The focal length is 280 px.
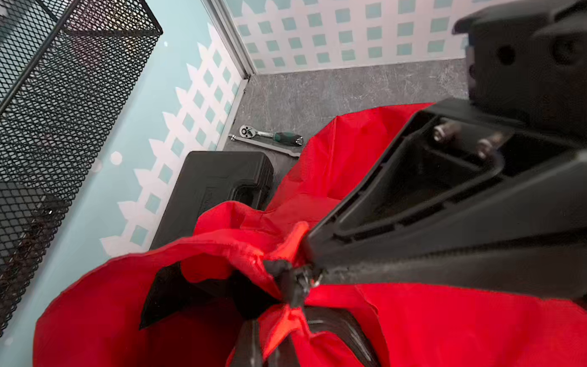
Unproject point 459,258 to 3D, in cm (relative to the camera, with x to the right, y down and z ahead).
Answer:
(5.0, 2.1, 9.2)

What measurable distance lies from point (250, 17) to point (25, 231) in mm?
613

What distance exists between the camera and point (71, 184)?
0.223 metres

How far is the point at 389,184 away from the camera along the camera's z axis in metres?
0.112

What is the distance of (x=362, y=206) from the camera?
0.350ft

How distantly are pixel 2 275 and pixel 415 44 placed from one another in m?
0.725

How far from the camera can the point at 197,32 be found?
59.5 centimetres

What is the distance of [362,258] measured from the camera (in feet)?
0.310

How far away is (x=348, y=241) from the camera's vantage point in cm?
9.7

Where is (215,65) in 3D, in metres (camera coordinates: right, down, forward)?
(-0.191, -0.270, 0.666)

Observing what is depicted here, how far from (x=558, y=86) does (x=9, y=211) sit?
0.950 feet

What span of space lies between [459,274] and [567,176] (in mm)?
37

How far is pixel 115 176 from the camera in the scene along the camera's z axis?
44.3cm

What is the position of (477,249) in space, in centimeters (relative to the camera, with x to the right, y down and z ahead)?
(5.5, 1.9, 9.2)

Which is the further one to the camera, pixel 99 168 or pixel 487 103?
pixel 99 168

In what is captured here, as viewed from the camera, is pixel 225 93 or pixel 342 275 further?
pixel 225 93

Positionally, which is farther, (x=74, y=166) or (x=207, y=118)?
(x=207, y=118)

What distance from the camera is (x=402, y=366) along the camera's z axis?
0.317 m

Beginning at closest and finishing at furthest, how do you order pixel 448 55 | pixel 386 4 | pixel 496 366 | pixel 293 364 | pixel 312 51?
pixel 293 364 → pixel 496 366 → pixel 386 4 → pixel 448 55 → pixel 312 51

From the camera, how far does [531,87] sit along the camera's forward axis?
88 mm

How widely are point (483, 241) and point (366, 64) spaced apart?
681 millimetres

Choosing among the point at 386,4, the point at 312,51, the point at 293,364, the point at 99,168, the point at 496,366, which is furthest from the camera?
the point at 312,51

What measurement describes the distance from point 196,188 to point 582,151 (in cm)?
53.5
